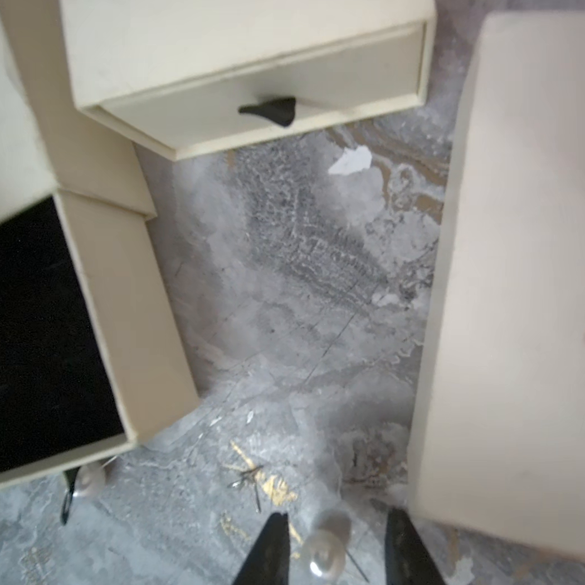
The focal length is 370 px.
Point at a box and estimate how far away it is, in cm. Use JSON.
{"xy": [174, 59], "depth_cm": 7.9}
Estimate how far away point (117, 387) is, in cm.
8.8
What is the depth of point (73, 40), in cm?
8.3
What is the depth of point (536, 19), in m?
0.067
